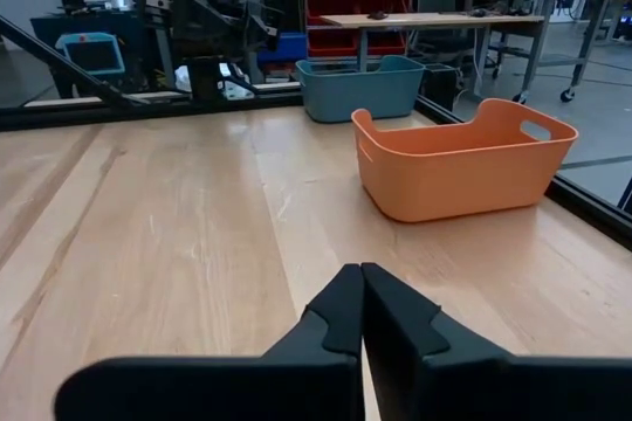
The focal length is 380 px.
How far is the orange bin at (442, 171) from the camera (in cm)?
35.8
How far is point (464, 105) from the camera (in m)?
3.435
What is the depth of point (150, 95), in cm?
71.8
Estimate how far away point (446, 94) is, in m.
2.635
